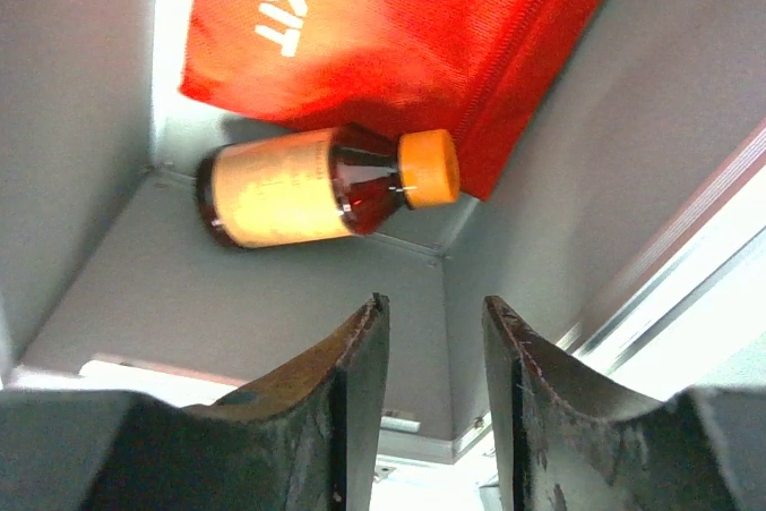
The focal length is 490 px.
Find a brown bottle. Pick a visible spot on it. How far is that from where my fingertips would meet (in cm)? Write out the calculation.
Where the fingertips would meet: pixel (435, 305), depth ≈ 14.9 cm
Brown bottle: pixel (315, 185), depth ≈ 17.9 cm
Ahead = object depth - fingertip depth = 17.9 - 14.9 = 3.0 cm
Right of the fingertips ≈ -4.4 cm
Down from the fingertips ≈ -4.0 cm
Total distance = sqrt(ahead^2 + right^2 + down^2) = sqrt(3.0^2 + (-4.4)^2 + (-4.0)^2) = 6.7 cm
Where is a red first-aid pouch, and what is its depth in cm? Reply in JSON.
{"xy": [395, 49], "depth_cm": 17.0}
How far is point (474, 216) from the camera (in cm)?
24.1
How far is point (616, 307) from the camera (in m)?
0.126
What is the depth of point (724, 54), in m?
0.115
